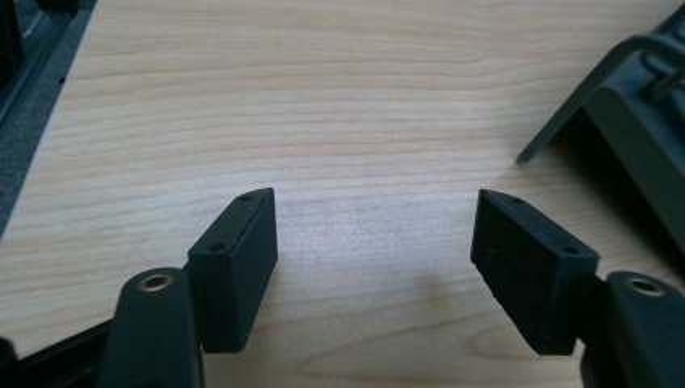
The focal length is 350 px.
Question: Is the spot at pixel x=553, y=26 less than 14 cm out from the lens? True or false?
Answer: False.

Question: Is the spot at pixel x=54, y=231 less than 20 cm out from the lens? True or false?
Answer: True.

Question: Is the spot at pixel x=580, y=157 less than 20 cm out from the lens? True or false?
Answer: True.

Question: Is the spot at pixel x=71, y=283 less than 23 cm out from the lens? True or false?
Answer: True.

